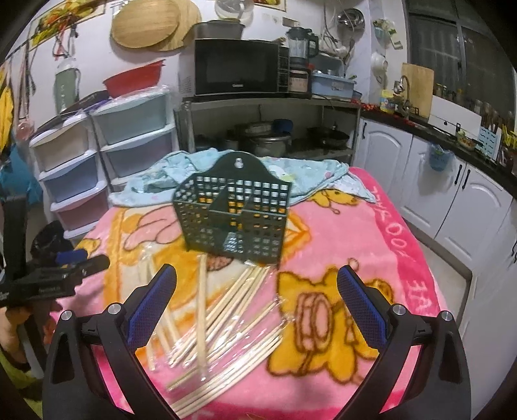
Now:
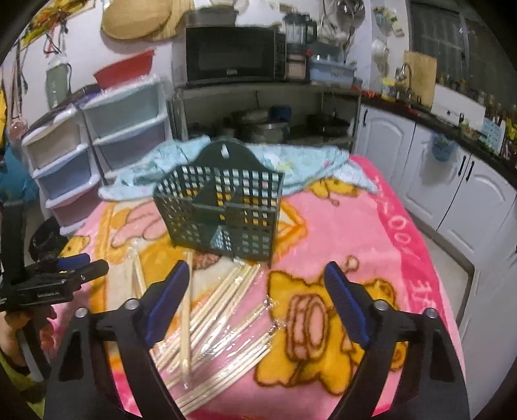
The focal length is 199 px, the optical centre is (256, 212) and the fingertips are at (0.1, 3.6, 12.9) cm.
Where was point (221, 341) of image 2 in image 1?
[235, 335]
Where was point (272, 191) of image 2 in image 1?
[281, 200]
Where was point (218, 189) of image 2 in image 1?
[230, 197]
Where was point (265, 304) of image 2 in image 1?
[275, 301]
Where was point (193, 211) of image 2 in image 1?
[208, 217]
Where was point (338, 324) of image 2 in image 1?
[342, 319]
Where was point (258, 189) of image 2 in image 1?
[267, 198]
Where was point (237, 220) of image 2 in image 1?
[250, 225]
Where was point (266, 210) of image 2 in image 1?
[276, 217]
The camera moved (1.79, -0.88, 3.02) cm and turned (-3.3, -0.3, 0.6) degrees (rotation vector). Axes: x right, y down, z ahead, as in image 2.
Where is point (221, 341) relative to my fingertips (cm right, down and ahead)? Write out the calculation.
Same point in image 1: (235, 335)
Lens distortion: too large to triangulate
Depth by eye ~ 20.2 cm
Right of the camera ~ -4.3 cm
Down from the camera ~ 15.6 cm
Offset = (right, down, depth) - fingertips = (-4.3, 15.6, 20.2) - (0.1, 3.6, 12.9) = (-4.4, 12.0, 7.3) cm
Would closing now pinch that exact spot? no
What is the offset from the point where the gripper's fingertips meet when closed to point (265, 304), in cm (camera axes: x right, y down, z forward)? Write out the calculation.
Same point in image 1: (275, 301)
Lens distortion: small
With the camera's turn undone = (275, 301) rotated by (3.3, 0.3, -0.6) degrees = (276, 287)
Parallax in y = 287 - 304 = -17 px
Pixels from centre = 287 - 212 = 75 px
Depth = (focal length * move down - pixels from centre * move ahead) / parallax = (199 * (-0.88) - 75 * 3.02) / (-17) = (-175.12 - 226.5) / (-17) = -401.62 / (-17) = 23.6 cm
Right of the camera ~ 1.2 cm
Down from the camera ~ 11.8 cm
Offset = (right, down, depth) - fingertips = (1.2, 11.8, 23.6) - (0.1, 3.6, 12.9) = (1.1, 8.2, 10.7) cm
Would closing now pinch that exact spot? no
